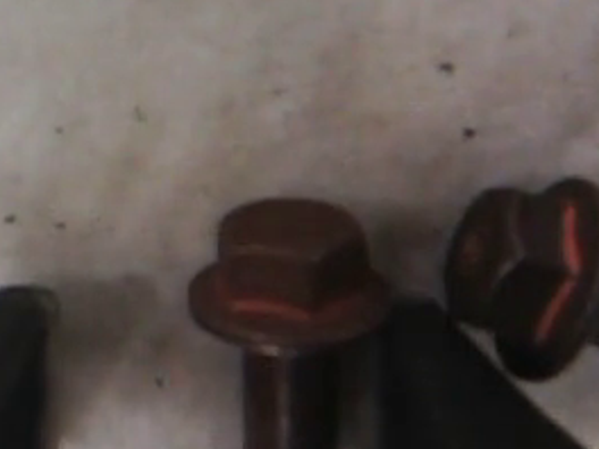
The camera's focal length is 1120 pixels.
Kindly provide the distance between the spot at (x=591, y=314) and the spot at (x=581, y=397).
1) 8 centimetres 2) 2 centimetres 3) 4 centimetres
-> 2
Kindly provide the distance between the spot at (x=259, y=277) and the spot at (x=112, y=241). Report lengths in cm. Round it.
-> 2 centimetres
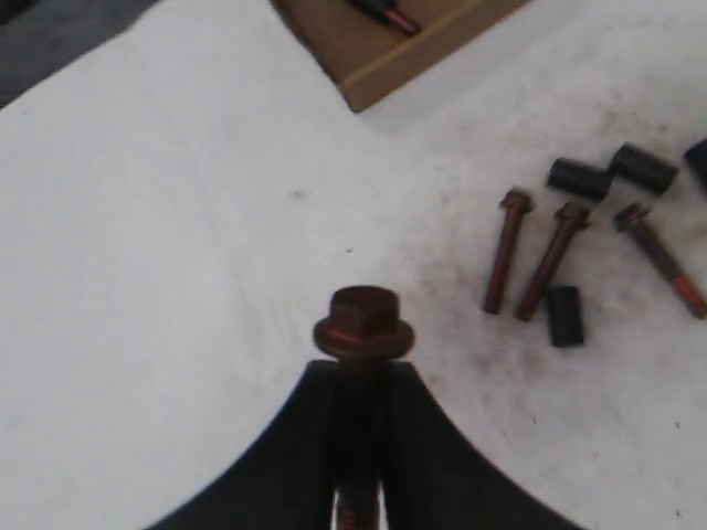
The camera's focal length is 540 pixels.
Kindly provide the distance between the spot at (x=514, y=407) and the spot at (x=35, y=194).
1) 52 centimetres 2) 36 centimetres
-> 2
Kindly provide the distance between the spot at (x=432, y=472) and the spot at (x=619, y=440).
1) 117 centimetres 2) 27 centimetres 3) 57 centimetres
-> 2
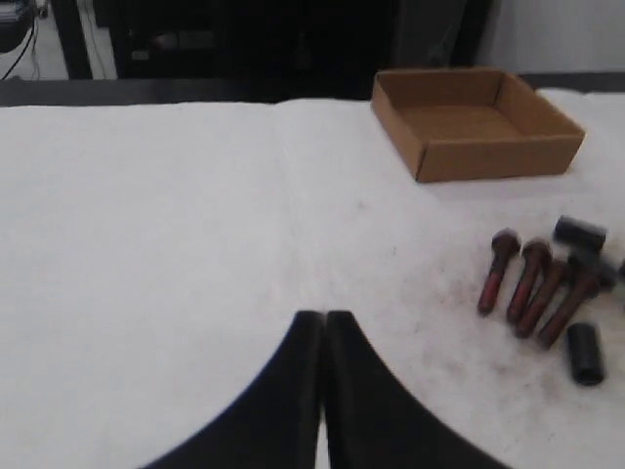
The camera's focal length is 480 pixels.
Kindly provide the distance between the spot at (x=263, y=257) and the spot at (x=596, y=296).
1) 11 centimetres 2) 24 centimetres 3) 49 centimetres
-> 2
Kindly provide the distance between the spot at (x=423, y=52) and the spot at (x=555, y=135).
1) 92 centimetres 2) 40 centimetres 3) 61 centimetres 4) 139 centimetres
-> 4
